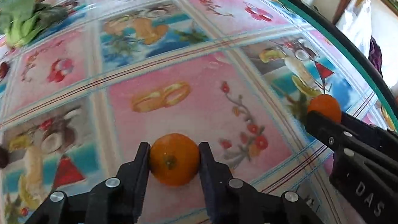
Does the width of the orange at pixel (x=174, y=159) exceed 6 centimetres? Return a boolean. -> false
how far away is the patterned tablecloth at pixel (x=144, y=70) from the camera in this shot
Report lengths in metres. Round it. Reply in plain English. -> The depth of the patterned tablecloth at pixel (x=144, y=70) is 0.18 metres.
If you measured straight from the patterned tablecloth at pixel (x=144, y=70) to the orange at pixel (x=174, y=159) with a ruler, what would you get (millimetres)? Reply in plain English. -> The 3D distance between the patterned tablecloth at pixel (x=144, y=70) and the orange at pixel (x=174, y=159) comes to 109 millimetres.
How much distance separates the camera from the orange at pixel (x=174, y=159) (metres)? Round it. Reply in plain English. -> From the viewpoint of this photo, the orange at pixel (x=174, y=159) is 0.10 metres away.
